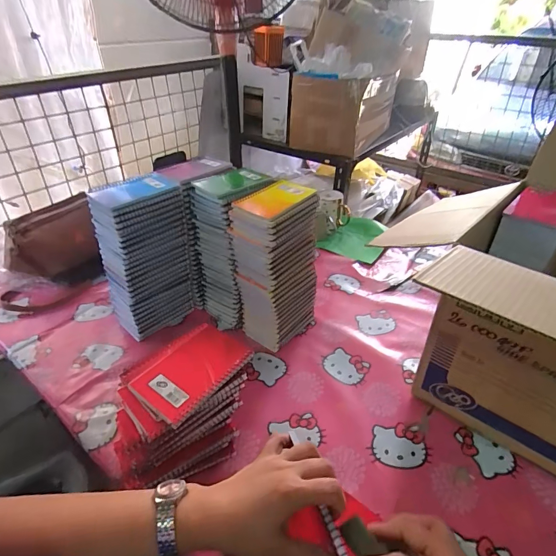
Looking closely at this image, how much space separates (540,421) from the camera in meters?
0.509

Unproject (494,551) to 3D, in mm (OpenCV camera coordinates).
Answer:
(264, 334, 463)

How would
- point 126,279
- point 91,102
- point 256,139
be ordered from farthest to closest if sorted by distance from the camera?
point 256,139, point 91,102, point 126,279

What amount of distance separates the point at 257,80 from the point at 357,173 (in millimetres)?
535

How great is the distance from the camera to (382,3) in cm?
119.6

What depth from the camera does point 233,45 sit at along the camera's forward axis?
91.5 centimetres

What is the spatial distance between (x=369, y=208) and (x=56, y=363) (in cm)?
106.1

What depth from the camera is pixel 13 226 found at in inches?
32.18

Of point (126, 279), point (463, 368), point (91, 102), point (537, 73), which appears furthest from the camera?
point (537, 73)

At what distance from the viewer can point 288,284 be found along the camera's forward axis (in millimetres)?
686

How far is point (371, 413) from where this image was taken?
24.51 inches

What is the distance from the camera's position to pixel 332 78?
1024 millimetres

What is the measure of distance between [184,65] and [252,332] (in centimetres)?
91.6

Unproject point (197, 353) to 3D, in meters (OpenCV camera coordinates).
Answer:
(-0.104, 0.097, 0.491)

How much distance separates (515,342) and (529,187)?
0.992 ft

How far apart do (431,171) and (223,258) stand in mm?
1425

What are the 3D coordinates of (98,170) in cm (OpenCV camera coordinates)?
(-51.6, -30.9, 110.6)

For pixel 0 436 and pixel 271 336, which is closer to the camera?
pixel 271 336

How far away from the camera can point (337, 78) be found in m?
1.016

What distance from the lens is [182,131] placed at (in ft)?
4.133

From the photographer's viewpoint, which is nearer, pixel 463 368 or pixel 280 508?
pixel 280 508

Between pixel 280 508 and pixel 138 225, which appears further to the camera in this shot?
pixel 138 225

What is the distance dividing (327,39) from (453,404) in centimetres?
110.2
